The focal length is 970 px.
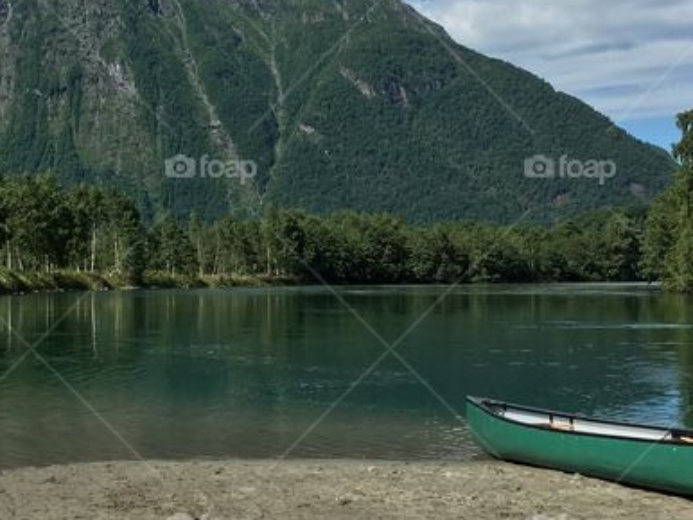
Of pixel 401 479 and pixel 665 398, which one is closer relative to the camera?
pixel 401 479

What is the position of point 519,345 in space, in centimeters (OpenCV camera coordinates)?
(907, 471, 5520)

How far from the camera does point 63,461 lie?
1992cm

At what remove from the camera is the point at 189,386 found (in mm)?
33746

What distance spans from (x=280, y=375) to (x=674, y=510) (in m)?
21.4

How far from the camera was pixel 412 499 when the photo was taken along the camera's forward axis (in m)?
17.5

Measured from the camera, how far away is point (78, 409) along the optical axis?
27286 millimetres

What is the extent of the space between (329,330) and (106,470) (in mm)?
45673

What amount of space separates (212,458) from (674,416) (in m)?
14.8

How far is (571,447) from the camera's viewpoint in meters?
20.3

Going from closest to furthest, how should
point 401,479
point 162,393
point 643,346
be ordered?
1. point 401,479
2. point 162,393
3. point 643,346

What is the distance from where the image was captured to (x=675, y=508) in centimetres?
1789

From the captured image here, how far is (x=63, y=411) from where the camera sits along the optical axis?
26.8 m

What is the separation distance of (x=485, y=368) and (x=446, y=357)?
4670mm

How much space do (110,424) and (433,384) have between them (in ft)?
46.4

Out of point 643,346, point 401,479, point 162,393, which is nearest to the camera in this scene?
point 401,479

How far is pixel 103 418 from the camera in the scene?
2603cm

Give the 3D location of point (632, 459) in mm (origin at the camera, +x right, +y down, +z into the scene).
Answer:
(5167, 3746, 19190)

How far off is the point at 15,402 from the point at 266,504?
14.3m

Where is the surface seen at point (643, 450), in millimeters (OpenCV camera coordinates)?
(5280, 3524, 18929)

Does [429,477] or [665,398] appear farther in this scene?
[665,398]

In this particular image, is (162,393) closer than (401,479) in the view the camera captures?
No

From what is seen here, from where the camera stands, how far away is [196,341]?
53616 mm
